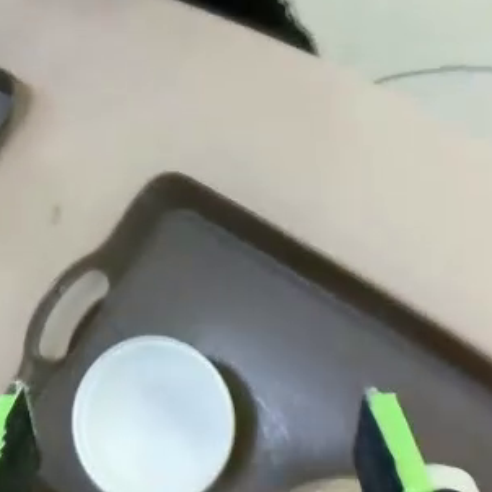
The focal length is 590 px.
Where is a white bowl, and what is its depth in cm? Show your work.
Pixel: (152, 419)
Edge pixels: (93, 364), (212, 482)
Apparent span = sqrt((212 - 93)^2 + (482 - 364)^2) = 168 px
Physical span: about 11.5 cm
Depth = focal length * physical span / apparent span = 590 * 11.5 / 168 = 40.4 cm
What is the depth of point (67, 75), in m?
0.557
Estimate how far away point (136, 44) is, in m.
0.543
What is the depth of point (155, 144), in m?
0.503
